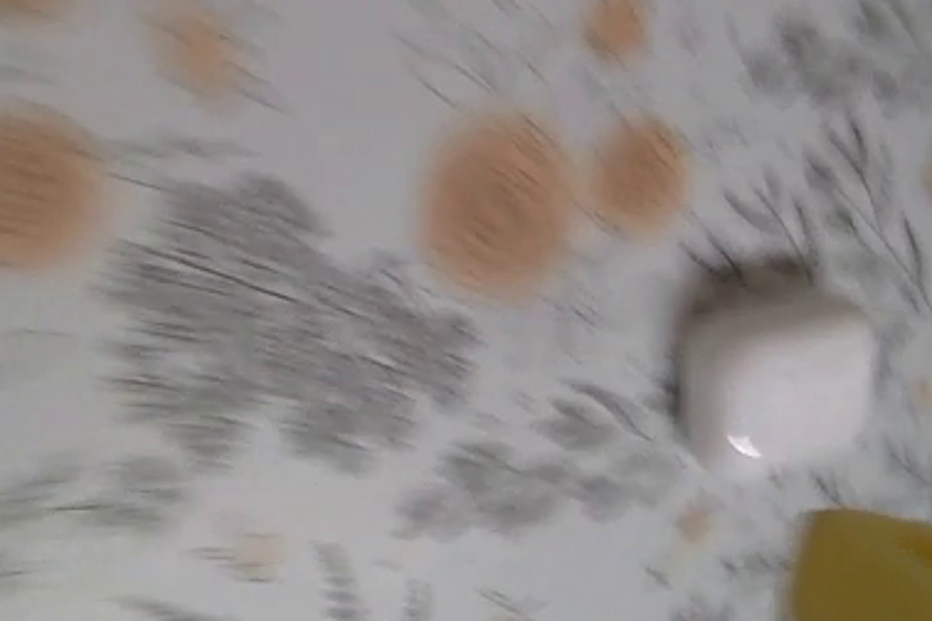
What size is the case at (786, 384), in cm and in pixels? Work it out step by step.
True size ≈ 5.1 cm
Endpoints: (681, 384), (871, 384)
Apparent size = 871 − 681 = 190 px
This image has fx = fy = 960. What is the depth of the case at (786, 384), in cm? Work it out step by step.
Distance = focal length × true size ÷ apparent size = 960 × 5.1 ÷ 190 = 25.8 cm
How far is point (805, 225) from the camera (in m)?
0.265
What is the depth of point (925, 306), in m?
0.293
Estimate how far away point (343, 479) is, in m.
0.209
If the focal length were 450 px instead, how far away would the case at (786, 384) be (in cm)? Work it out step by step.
Distance = focal length × true size ÷ apparent size = 450 × 5.1 ÷ 190 = 12.1 cm
